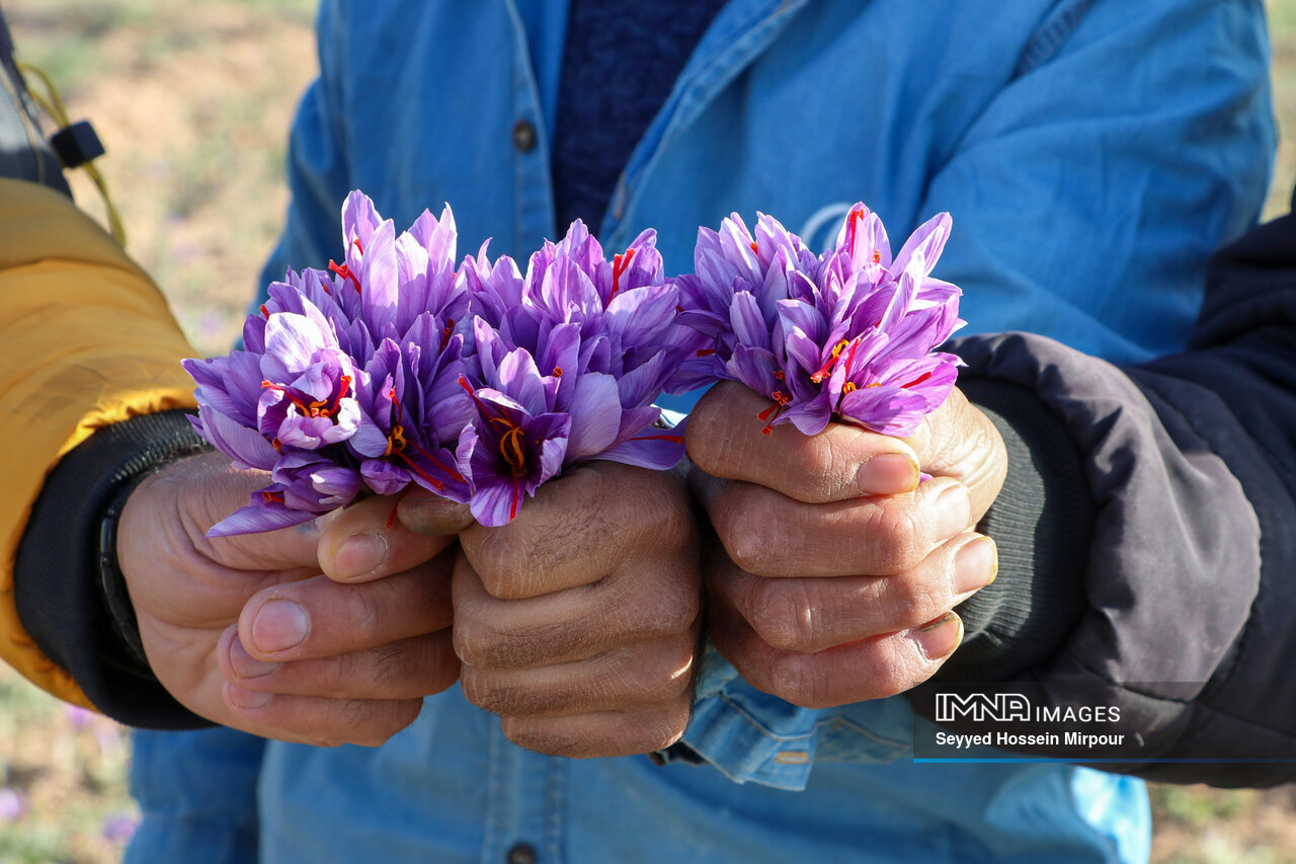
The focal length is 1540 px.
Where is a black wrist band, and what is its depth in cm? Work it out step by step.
Pixel: (114, 575)
Edges: (114, 497), (140, 663)
Size in the image = √((140 − 114)² + (663 − 497)²) = 168 px
Real size ≈ 5.6 cm
Depth = focal length × real size ÷ size in the image = 1540 × 5.6 ÷ 168 = 51.3 cm
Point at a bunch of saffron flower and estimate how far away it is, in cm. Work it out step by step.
Pixel: (560, 355)
Edges: (204, 406), (956, 303)
Size in the image = √((956 − 204)² + (406 − 303)²) = 759 px
Real size ≈ 20.7 cm
Depth = focal length × real size ÷ size in the image = 1540 × 20.7 ÷ 759 = 42.0 cm
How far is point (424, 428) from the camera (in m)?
0.424
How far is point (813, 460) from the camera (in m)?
0.414
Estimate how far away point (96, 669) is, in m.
0.523
